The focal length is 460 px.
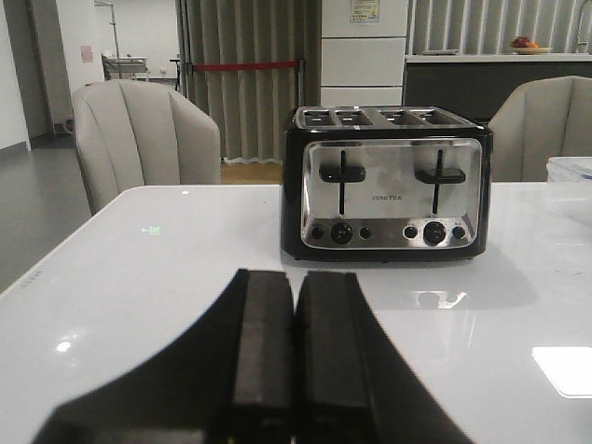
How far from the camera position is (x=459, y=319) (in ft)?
1.565

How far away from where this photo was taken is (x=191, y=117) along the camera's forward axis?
160.4 centimetres

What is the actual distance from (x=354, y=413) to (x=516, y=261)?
23.63 inches

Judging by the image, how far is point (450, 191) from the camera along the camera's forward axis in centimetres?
55.5

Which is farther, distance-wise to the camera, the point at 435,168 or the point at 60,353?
the point at 435,168

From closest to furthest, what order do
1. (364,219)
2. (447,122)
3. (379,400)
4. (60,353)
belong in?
(379,400) → (60,353) → (364,219) → (447,122)

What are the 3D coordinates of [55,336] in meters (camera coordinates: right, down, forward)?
(-0.233, 0.110, 0.454)

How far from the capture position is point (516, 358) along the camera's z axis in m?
0.417

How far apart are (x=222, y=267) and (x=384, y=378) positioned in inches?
20.57

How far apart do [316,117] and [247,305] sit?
0.596 m

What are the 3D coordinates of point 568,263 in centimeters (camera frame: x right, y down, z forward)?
(35.0, 5.3, 59.5)

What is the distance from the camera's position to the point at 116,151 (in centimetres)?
150.7

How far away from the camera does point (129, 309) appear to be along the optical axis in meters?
0.498

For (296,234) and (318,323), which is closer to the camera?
(318,323)

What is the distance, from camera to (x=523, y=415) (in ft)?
1.163

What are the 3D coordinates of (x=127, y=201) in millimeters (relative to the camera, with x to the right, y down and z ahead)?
(-308, -37, 837)

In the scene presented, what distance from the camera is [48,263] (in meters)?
0.602

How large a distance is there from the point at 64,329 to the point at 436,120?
529 millimetres

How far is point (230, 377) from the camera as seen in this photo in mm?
76

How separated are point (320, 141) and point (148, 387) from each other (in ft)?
1.582

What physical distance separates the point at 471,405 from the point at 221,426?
0.350 m

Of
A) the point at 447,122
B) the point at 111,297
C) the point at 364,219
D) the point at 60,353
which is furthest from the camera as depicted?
the point at 447,122

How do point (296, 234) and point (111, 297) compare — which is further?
point (296, 234)
